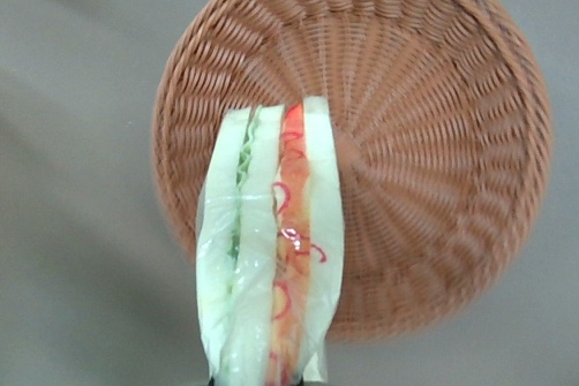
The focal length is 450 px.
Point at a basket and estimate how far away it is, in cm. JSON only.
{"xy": [376, 27], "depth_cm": 34.5}
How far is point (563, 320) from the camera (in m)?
0.389
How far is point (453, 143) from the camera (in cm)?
35.5
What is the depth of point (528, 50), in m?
0.293
